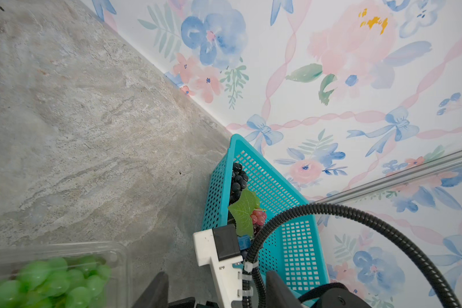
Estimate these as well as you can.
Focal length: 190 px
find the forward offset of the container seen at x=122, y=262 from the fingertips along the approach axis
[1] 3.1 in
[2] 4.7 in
[2] 4.7 in
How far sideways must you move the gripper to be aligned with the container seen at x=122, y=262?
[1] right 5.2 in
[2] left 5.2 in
[2] left 5.2 in
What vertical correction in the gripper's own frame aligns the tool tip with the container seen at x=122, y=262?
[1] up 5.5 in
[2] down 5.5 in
[2] down 5.5 in
